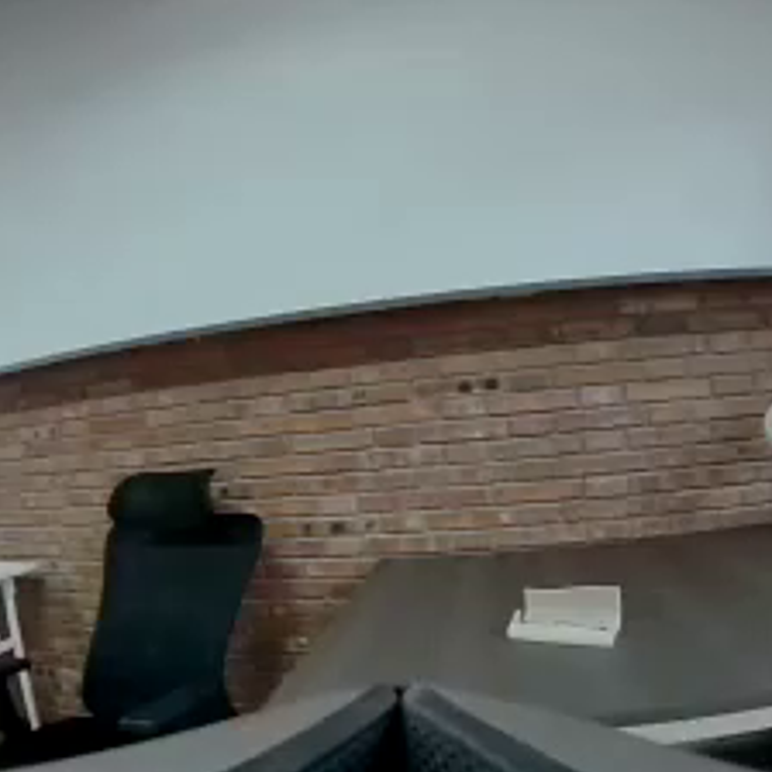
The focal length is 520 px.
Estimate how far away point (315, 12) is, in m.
1.237
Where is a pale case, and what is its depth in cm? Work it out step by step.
Location: (566, 611)
Opposite edges: (511, 616), (622, 616)
Size in pixels = 622 − 511 = 111 px
True size ≈ 18.3 cm
Depth = focal length × true size / size in pixels = 520 × 18.3 / 111 = 85.7 cm
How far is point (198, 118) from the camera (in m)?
1.299
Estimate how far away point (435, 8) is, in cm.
118.7
